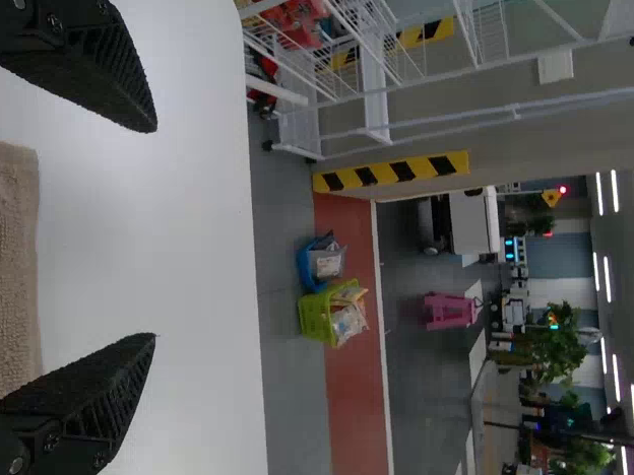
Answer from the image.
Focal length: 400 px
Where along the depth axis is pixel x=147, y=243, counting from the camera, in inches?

Somewhere near 11.2 in.

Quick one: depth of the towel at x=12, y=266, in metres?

Somewhere near 0.210 m.

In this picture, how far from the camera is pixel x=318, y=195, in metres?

Approximately 2.214 m.

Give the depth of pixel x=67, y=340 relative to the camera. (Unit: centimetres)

I'd say 23.3 cm.

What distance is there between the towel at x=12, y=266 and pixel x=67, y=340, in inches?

That's roughly 2.1 in.

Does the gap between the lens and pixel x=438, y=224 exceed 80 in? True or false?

true

